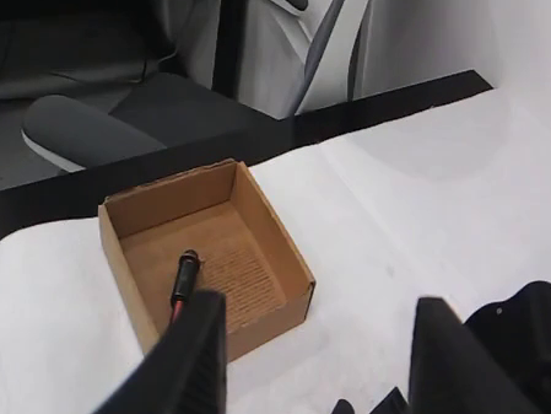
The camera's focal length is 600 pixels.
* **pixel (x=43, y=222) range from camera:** 0.52m.
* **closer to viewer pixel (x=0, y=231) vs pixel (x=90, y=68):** Pixel (x=0, y=231).
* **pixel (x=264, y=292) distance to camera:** 0.49m.
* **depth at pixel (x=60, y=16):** 1.81m.
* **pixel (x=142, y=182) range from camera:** 0.57m.
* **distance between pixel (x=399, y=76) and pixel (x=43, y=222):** 0.63m.
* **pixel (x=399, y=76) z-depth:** 0.96m.
